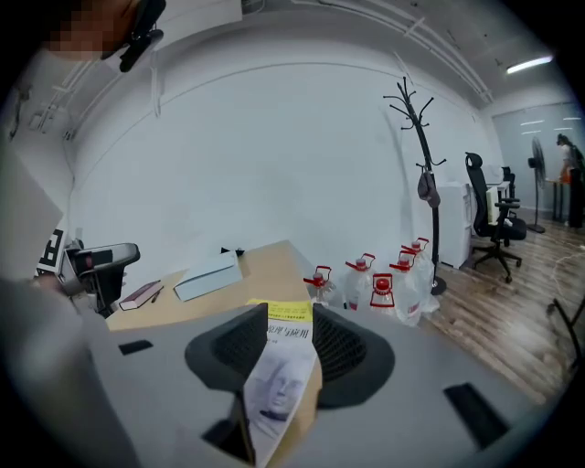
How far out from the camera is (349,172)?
0.844 m

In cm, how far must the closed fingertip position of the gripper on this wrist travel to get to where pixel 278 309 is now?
17.3

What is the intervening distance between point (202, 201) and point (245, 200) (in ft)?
0.940

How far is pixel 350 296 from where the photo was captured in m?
0.811

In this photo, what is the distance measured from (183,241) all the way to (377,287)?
1195 millimetres

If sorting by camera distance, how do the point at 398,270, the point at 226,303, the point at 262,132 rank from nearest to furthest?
the point at 226,303, the point at 398,270, the point at 262,132

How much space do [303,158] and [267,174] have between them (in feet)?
0.824

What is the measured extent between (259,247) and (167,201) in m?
0.719

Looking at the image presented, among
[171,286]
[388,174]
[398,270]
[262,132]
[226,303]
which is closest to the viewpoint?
[226,303]

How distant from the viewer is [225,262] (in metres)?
0.497

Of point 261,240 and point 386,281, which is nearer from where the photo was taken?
point 386,281

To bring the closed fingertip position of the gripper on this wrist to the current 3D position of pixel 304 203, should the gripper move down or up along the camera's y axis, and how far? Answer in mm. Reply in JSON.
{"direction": "up", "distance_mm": 258}

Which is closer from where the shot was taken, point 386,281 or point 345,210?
point 386,281

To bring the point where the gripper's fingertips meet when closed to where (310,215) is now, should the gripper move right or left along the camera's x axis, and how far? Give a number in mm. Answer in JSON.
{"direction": "right", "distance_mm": 128}

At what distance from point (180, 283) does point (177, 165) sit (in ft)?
2.657

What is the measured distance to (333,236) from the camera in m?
0.909

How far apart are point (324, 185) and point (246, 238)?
23.99 inches

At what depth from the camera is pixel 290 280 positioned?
388 mm

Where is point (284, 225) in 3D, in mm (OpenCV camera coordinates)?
(-42, -67, 866)

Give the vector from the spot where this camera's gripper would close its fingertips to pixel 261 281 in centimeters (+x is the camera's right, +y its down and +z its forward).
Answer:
(-8.6, 9.3, 31.3)

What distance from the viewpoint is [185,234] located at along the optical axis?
802mm

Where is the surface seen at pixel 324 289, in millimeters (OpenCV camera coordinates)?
(186, 304, 744)

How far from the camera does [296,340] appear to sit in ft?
0.570

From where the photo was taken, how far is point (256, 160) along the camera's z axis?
30.48 inches

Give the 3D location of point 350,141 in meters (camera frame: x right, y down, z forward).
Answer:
(0.411, -0.658, 0.805)

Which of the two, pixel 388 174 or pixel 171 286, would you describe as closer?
pixel 171 286

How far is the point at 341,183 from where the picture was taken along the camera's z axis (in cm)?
85.2
